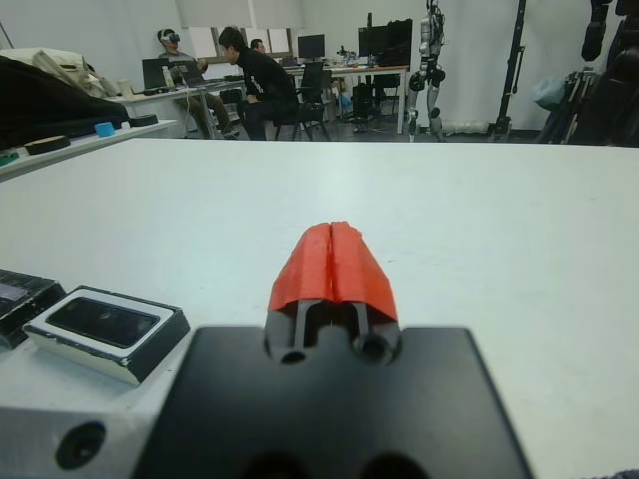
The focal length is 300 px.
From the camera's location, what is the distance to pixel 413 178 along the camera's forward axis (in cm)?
46.4

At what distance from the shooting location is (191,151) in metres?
0.768

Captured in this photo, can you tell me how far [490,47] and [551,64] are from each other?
1.793 ft

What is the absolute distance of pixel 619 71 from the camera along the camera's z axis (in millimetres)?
1356

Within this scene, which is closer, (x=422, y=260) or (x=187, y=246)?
(x=422, y=260)

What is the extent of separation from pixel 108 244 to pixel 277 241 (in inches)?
8.02

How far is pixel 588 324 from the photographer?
0.609 ft

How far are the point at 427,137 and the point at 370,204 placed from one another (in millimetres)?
2942

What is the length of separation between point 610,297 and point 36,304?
431 mm

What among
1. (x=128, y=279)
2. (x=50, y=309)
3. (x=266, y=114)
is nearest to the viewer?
(x=50, y=309)

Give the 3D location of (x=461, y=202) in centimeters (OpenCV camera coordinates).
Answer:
(17.7, -4.6, 37.0)

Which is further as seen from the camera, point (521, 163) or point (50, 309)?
point (521, 163)

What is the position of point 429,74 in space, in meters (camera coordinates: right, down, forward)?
(0.996, -1.488, 2.758)

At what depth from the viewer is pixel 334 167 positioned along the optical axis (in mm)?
550

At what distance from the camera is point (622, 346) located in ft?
0.552

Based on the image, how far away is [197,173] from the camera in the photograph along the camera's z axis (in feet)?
1.933

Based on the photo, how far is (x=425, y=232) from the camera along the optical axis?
0.314 m

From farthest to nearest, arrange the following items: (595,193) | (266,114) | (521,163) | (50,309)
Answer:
1. (266,114)
2. (521,163)
3. (595,193)
4. (50,309)

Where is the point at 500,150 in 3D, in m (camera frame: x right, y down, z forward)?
(0.338, -0.166, 0.556)

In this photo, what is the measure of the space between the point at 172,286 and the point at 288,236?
0.408 ft

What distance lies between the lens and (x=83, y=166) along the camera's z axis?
0.740 metres

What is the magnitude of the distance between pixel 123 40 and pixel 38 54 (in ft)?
6.969

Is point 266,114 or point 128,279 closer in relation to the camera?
point 128,279
